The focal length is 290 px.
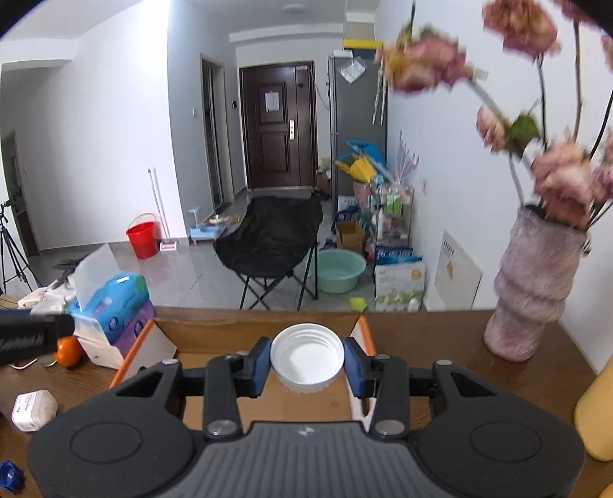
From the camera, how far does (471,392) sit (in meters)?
0.072

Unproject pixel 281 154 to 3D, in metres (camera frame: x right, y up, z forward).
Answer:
(-0.423, 1.954, 4.265)

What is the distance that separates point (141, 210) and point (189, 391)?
3033 millimetres

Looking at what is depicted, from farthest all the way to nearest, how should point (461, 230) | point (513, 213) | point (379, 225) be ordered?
point (379, 225) > point (461, 230) > point (513, 213)

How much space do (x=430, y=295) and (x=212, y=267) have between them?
1704 mm

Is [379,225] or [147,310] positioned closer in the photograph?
[147,310]

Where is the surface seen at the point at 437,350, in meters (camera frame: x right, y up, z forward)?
(0.211, -0.121, 0.424)

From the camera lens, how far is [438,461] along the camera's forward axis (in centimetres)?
4.3

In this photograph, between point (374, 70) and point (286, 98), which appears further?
point (286, 98)

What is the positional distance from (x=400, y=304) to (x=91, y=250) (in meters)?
3.354

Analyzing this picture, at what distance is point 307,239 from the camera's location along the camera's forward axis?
1.499 m

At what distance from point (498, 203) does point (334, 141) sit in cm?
212.8

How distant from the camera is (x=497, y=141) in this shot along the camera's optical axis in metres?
0.286

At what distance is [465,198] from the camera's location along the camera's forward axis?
106.3 centimetres

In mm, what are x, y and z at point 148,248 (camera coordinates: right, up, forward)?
(-1563, 282, 2482)

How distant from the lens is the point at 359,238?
6.981 ft

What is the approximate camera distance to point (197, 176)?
280.8 cm

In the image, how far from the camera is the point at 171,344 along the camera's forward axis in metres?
0.419

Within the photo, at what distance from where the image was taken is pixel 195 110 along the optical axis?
2542 millimetres

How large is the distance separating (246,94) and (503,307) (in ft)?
15.245

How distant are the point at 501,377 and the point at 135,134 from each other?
3035mm

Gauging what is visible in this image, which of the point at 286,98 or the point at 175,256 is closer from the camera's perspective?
the point at 175,256

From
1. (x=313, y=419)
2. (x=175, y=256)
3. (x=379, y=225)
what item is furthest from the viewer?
(x=175, y=256)
